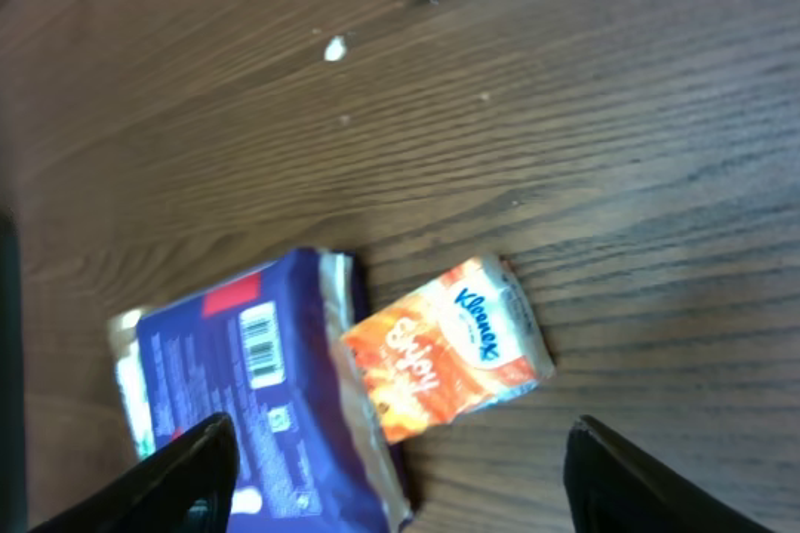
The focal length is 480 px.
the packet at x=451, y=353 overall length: 7.4cm
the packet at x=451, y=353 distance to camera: 18.7cm
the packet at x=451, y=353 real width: 5.1cm
